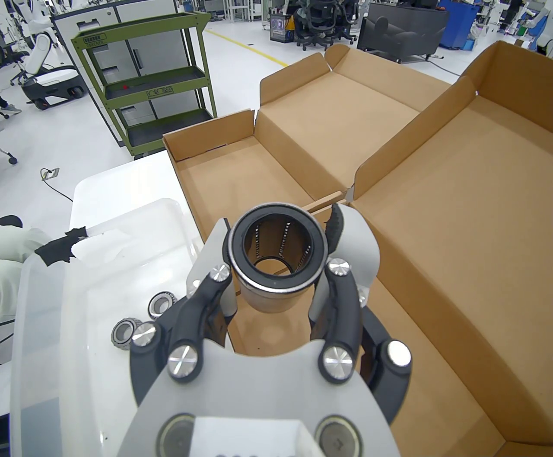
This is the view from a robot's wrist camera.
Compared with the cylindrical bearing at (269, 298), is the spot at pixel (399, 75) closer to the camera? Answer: No.
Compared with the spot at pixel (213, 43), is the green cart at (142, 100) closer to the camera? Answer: Yes.
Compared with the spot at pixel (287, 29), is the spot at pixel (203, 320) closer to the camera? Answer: Yes.
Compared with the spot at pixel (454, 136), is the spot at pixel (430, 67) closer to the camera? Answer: No.
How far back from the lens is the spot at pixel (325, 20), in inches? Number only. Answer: 106.2
